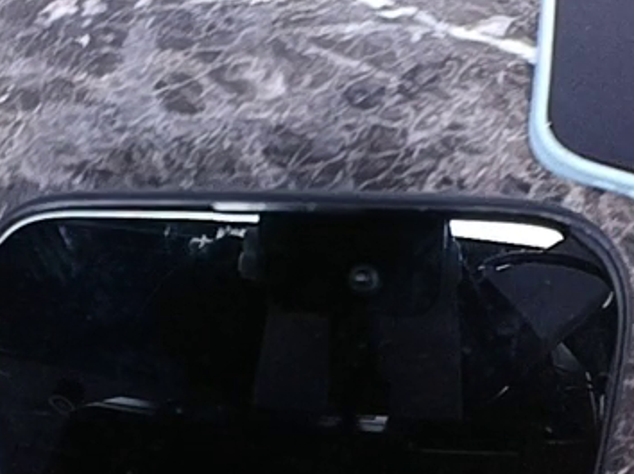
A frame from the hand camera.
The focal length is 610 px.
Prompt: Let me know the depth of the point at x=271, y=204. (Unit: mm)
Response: That's 60 millimetres.

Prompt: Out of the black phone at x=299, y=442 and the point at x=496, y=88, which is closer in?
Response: The black phone at x=299, y=442 is nearer.

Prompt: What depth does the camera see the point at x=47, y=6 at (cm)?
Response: The point at x=47, y=6 sits about 20.8 centimetres away.

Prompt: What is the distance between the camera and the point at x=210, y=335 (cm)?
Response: I'd say 6.2 centimetres.

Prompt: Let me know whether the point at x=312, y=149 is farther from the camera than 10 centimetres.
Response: Yep.

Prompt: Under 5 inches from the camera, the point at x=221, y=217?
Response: Yep.

